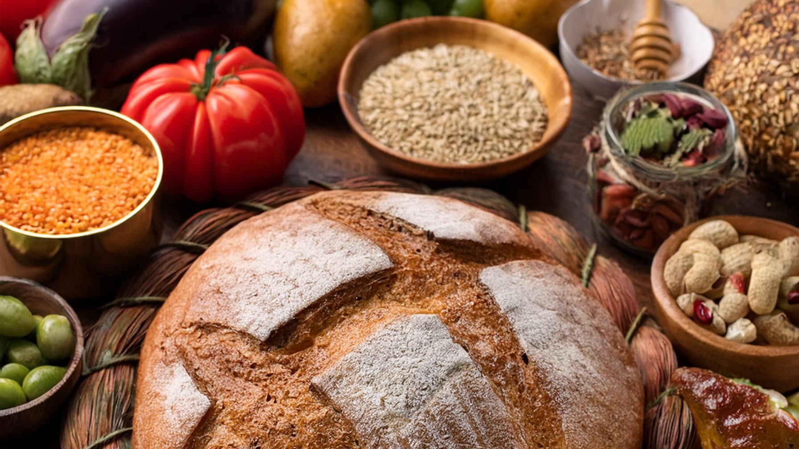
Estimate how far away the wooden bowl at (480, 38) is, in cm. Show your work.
Endpoints: (337, 98), (573, 98)
Real size ≈ 14.1 cm
Size in pixels = 573 - 337 = 236 px
Focal length ≈ 1420 px
Depth = focal length * real size / size in pixels = 1420 * 14.1 / 236 = 84.8 cm
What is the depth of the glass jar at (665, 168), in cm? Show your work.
Endpoints: (598, 223), (728, 109)
Real size ≈ 9.5 cm
Size in pixels = sqrt((728 - 598)^2 + (223 - 109)^2) = 173 px
Depth = focal length * real size / size in pixels = 1420 * 9.5 / 173 = 78.0 cm
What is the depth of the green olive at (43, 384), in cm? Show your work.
Endpoints: (25, 395), (65, 368)
Real size ≈ 2.3 cm
Size in pixels = sqrt((65 - 25)^2 + (395 - 368)^2) = 48 px
Depth = focal length * real size / size in pixels = 1420 * 2.3 / 48 = 68.0 cm
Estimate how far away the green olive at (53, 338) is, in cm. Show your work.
Endpoints: (55, 314), (55, 362)
Real size ≈ 2.3 cm
Size in pixels = 362 - 314 = 48 px
Depth = focal length * real size / size in pixels = 1420 * 2.3 / 48 = 68.0 cm
